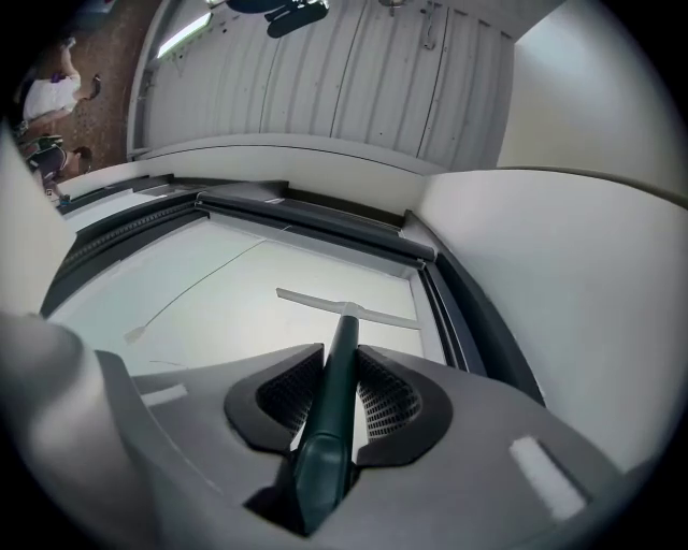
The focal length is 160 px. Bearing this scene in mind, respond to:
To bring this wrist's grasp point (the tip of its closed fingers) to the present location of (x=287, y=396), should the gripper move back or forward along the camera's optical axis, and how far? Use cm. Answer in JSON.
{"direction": "back", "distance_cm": 4.2}

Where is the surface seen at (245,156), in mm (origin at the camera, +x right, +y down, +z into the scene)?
(-801, -900, 1010)

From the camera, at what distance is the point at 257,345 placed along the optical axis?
207 mm

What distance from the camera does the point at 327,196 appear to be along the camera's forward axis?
105.2cm

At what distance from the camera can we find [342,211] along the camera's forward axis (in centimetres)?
105.3

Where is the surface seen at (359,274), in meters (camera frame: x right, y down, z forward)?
(0.033, 0.011, 0.427)

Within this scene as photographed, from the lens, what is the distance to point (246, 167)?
104.8cm

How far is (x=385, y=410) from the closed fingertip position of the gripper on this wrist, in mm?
51

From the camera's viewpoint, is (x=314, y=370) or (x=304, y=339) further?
(x=304, y=339)

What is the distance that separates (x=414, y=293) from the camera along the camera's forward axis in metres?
0.385

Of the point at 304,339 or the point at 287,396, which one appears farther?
the point at 304,339

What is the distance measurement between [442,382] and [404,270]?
398 mm

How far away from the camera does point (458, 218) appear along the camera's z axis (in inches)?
16.50

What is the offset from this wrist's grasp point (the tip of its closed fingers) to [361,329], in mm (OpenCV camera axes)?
(33, 53, 174)

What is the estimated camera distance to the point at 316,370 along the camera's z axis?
94 millimetres

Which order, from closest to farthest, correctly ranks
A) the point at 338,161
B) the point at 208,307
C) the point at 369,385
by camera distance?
the point at 369,385 < the point at 208,307 < the point at 338,161

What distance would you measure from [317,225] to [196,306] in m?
0.316

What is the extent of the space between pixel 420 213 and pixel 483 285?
65.7cm

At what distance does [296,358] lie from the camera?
3.16 inches

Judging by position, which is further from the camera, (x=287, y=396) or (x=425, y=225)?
(x=425, y=225)

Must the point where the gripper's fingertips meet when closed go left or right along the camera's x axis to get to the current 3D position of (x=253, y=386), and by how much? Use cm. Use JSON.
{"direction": "left", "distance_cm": 2.9}

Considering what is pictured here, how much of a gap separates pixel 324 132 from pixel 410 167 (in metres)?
0.759

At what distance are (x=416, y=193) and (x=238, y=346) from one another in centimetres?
113.5

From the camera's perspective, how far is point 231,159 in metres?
1.031

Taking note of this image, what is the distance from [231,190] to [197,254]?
0.436m

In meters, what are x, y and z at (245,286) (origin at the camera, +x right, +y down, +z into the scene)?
(-0.205, 0.033, 0.298)

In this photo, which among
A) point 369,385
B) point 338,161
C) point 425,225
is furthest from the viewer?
point 338,161
